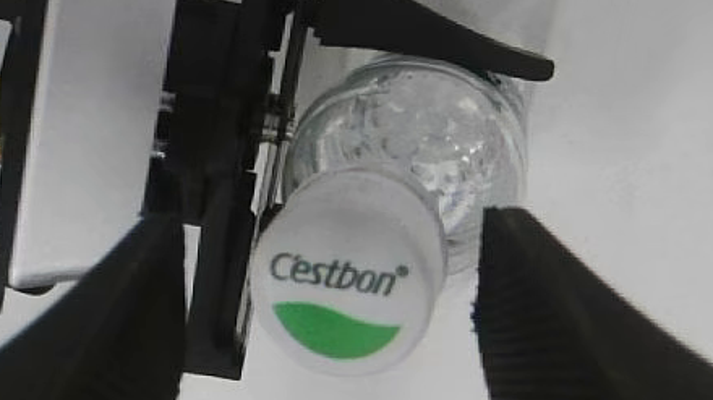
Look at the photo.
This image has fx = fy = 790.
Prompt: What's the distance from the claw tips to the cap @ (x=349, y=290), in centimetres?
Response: 1

